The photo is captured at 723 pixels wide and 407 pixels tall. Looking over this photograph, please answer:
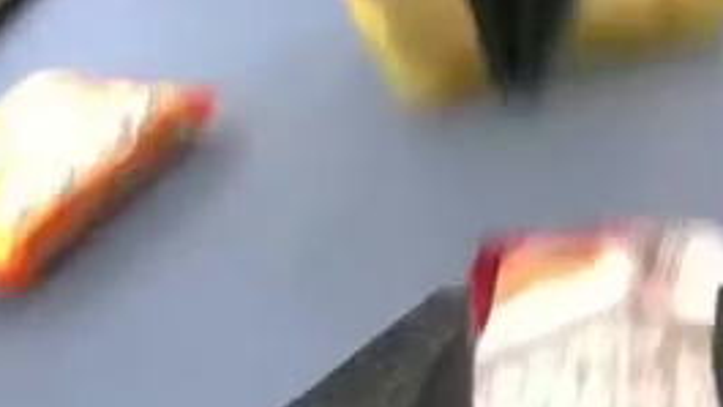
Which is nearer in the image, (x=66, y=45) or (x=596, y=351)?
(x=596, y=351)

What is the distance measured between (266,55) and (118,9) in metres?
0.16

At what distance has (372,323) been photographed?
0.33 m

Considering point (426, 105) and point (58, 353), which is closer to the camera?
point (58, 353)

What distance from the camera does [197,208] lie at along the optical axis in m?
0.42

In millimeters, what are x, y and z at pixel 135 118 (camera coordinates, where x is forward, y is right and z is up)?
(444, -105, 41)

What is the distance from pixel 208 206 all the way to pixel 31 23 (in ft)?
1.01

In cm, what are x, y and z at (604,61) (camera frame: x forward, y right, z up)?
(41.6, 11.8, 6.9)

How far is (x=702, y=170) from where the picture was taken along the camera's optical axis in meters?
0.34

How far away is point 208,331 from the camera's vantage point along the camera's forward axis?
1.172 feet

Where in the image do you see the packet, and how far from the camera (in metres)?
(645, 364), 0.226 metres

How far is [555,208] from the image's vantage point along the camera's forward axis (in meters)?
0.35

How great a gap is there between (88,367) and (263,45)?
0.774ft

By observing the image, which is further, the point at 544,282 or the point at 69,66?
the point at 69,66

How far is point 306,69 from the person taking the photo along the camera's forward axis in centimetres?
49.7

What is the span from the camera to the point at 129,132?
435mm

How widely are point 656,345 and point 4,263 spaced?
0.28 meters

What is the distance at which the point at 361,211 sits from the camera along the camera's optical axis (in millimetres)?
386
